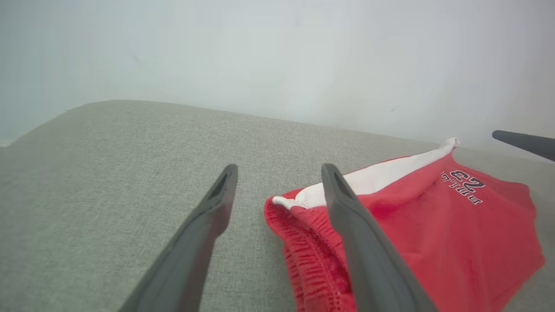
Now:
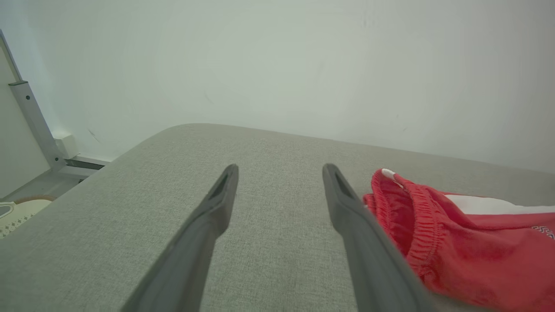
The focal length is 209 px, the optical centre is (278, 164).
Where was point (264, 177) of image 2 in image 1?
hidden
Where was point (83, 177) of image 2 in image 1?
out of view
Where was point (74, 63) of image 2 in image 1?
out of view
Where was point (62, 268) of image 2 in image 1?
out of view
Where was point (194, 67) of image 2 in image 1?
[114, 15]
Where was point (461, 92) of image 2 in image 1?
[461, 70]
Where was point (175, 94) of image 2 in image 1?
[92, 56]
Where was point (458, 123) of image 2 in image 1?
[451, 106]
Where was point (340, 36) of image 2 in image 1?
out of view
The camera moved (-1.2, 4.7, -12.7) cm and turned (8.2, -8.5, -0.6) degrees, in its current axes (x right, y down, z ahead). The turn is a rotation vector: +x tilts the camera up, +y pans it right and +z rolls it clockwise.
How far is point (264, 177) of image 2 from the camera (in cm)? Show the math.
Same point in image 1: hidden, so can't triangulate
Depth ≈ 30.6 cm
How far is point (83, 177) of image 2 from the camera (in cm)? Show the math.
Same point in image 1: out of view, so can't triangulate
Depth ≈ 71.9 cm
